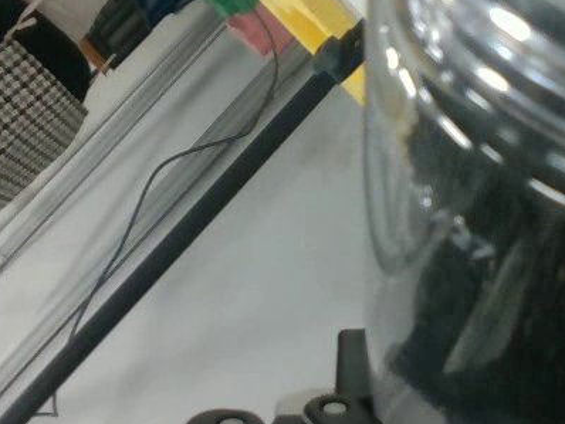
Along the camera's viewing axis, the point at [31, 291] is 226 cm out.
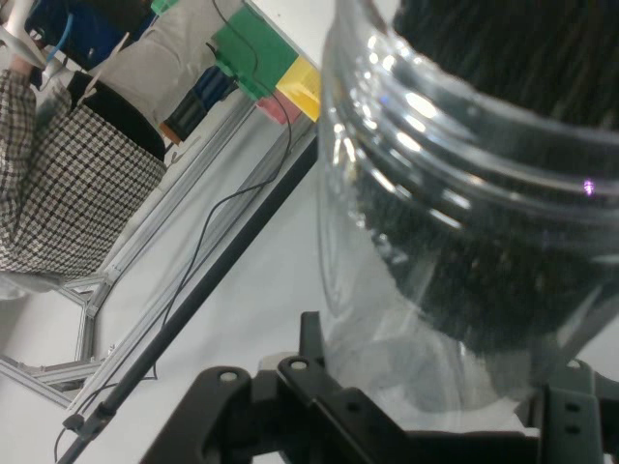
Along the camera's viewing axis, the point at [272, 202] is 73 cm out.
